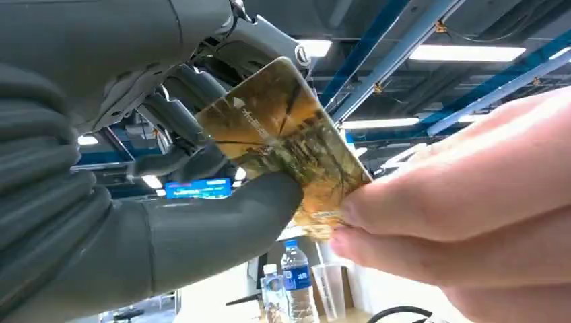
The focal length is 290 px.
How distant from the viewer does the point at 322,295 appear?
0.745 metres

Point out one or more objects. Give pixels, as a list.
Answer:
- card (283, 141)
